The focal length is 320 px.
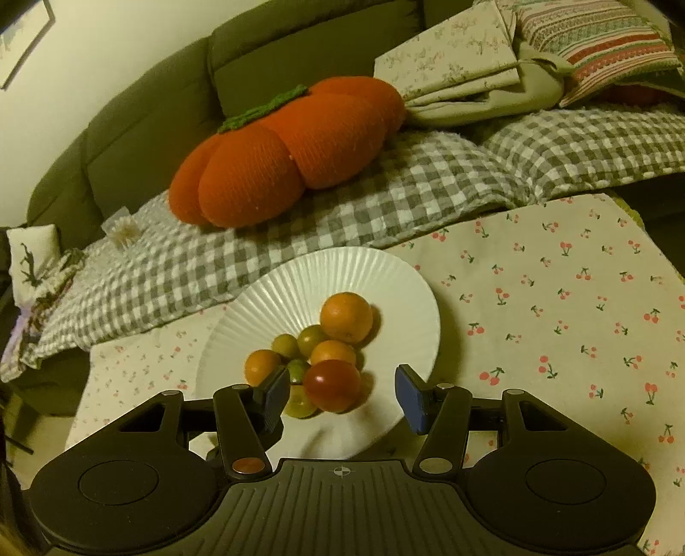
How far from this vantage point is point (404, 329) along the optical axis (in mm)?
235

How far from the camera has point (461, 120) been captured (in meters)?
0.418

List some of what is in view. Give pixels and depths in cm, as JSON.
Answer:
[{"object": "white ribbed plate", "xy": [385, 278], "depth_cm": 27.0}, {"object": "cherry-print cloth", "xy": [555, 299], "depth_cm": 22.5}, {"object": "orange pumpkin-shaped cushion", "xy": [283, 149], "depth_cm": 31.5}]

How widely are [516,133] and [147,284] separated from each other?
0.578 m

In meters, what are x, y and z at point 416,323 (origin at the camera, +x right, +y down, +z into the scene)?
(0.052, 0.019, 0.228)

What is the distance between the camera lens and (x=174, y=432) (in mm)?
64

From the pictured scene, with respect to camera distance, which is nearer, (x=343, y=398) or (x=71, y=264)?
(x=343, y=398)

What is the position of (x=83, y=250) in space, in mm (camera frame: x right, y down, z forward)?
(-959, -170, 880)

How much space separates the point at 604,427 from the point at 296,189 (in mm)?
357

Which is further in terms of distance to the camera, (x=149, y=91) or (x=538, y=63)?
(x=149, y=91)

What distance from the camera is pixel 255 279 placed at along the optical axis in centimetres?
36.4

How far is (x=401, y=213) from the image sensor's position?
1.089ft

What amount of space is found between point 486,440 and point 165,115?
1.018 metres

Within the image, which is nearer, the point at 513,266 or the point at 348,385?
the point at 348,385

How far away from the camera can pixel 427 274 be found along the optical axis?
298 mm

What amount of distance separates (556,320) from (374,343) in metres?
0.151

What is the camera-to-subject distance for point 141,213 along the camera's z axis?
2.398 ft

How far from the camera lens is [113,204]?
0.848 meters
